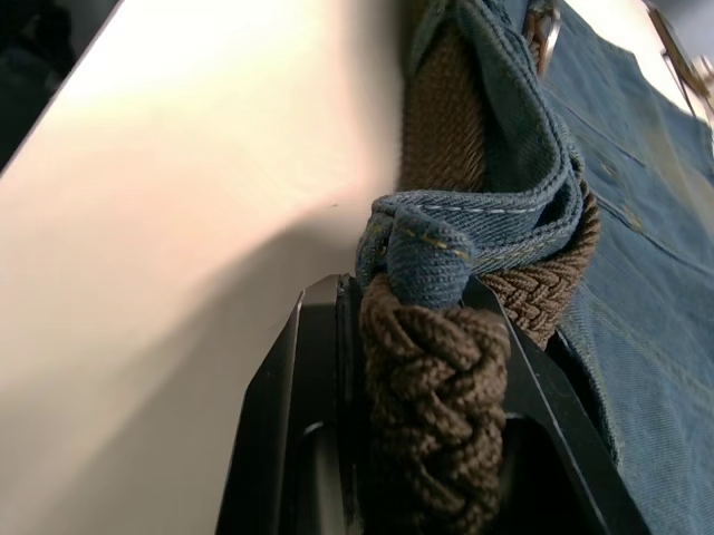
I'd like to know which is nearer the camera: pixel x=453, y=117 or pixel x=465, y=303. Pixel x=465, y=303.
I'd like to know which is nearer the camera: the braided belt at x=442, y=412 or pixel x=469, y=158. The braided belt at x=442, y=412.
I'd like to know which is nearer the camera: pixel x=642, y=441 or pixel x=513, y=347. Pixel x=513, y=347.
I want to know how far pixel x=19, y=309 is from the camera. 86 mm.
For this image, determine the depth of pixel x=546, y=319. 93 mm.
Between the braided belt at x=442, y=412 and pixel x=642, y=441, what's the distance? 140 mm.
